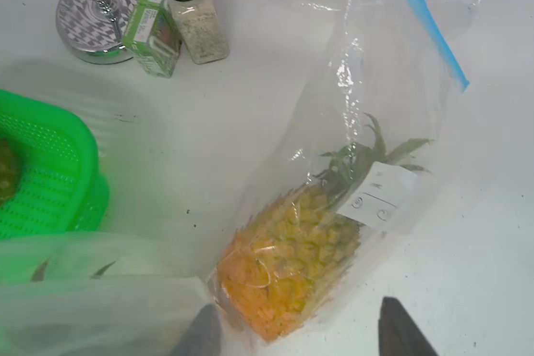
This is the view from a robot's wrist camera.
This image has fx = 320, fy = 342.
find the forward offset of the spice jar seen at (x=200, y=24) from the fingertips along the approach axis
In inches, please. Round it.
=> About 13 inches.
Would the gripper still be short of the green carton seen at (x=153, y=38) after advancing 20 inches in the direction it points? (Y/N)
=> N.
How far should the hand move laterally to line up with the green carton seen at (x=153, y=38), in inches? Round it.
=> 6 inches to the left.
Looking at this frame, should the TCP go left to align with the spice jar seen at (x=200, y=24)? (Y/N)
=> Y.
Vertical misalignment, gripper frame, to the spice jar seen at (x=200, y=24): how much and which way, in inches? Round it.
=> 1 inch up.
